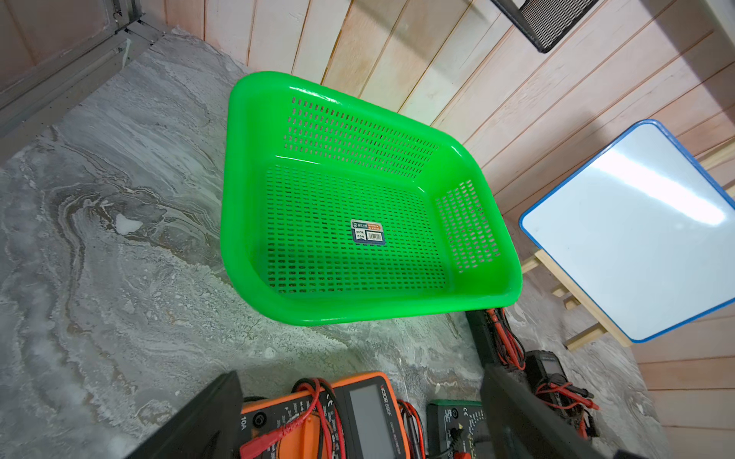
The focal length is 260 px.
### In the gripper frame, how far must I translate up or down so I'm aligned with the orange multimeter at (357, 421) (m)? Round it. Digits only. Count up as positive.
-0.15

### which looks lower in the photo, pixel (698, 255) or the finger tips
the finger tips

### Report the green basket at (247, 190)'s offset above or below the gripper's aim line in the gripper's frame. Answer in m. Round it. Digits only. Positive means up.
0.02

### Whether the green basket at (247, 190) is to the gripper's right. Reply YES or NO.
NO

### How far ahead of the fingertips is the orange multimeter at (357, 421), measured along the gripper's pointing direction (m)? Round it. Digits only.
0.07

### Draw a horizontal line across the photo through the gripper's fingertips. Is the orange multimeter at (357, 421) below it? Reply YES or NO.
YES

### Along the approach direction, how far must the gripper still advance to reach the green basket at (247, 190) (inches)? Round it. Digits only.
6

